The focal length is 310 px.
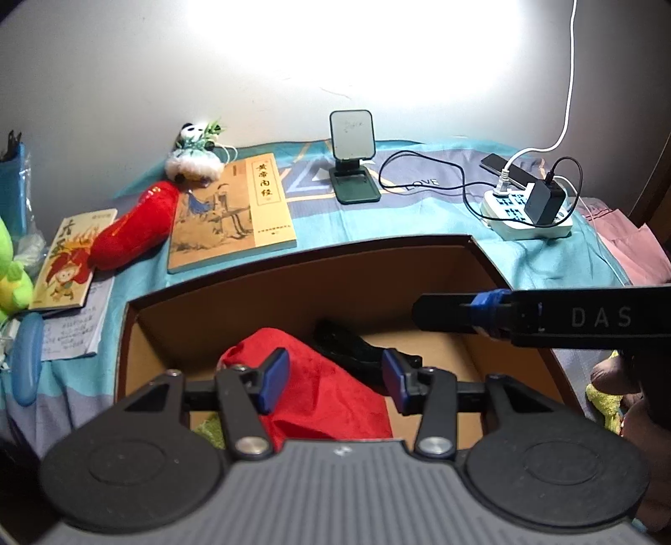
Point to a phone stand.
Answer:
(352,164)

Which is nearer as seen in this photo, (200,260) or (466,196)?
(200,260)

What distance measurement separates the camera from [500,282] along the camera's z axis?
0.808ft

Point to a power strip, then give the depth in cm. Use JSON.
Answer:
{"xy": [518, 228], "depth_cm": 41.1}

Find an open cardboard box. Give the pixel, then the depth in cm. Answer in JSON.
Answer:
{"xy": [294, 256], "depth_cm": 25.1}

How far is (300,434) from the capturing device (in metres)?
0.193

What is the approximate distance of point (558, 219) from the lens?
16.94 inches

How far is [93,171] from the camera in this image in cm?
43.1

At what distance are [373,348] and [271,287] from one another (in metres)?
0.118

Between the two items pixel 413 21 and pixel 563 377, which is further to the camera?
pixel 413 21

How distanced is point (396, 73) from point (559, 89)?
1.445 feet

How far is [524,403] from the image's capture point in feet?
0.253

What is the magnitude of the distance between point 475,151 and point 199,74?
1.845 feet

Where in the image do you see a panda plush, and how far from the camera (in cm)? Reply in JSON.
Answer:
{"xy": [195, 151], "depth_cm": 43.7}

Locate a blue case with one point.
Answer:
[27, 356]

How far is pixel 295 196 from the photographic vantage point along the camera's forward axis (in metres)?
0.481

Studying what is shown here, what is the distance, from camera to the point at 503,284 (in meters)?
0.241

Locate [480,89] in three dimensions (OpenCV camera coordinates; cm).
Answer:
(27.8, -39.4, 51.8)

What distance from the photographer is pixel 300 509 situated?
4.2 centimetres

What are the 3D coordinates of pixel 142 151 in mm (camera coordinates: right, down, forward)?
(-377, -235, 452)

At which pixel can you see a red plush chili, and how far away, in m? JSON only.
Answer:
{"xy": [130, 231], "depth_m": 0.361}

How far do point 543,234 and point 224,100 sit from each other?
0.575 metres
